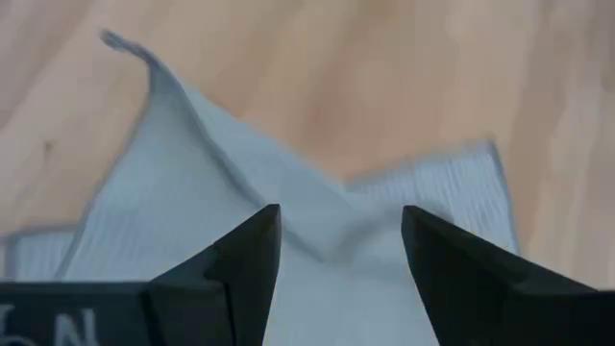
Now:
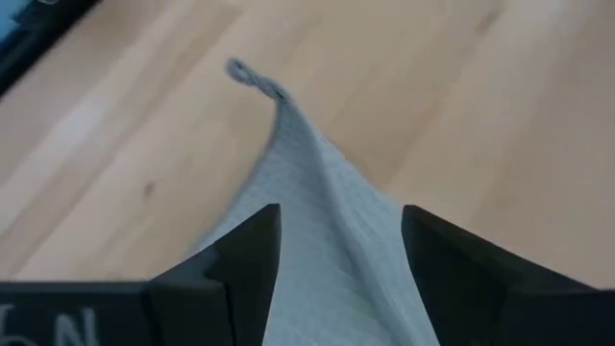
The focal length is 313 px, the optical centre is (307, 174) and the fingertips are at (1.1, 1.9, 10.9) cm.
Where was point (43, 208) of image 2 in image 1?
out of view
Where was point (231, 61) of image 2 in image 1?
[104, 32]
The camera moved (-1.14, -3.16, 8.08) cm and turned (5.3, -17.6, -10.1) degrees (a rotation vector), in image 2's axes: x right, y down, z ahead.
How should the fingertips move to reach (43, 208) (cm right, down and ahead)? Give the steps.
Match in image 1: out of view, so can't triangulate
Depth ≈ 18.3 cm
Right of the camera ≈ -15.7 cm
Down from the camera ≈ 2.0 cm
From the fingertips = (right, down, depth) - fingertips = (-15.7, 2.0, 18.3) - (1.1, 1.9, 10.9) = (-16.8, 0.1, 7.4) cm
Would the fingertips close on that exact spot? no
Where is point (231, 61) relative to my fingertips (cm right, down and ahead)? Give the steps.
Match in image 1: (104, 32)
Lens distortion: small, but there's too little parallax to triangulate reliably
Depth ≈ 20.3 cm
Right of the camera = (x - centre x) × depth / focal length = (231 - 307) × 20.3 / 313 = -4.9 cm
Down from the camera = (y - centre y) × depth / focal length = (61 - 174) × 20.3 / 313 = -7.3 cm
From the fingertips = (right, down, depth) - fingertips = (-4.9, -7.3, 20.3) - (1.1, 1.9, 10.9) = (-6.0, -9.2, 9.4) cm
Would the fingertips close on that exact spot? no
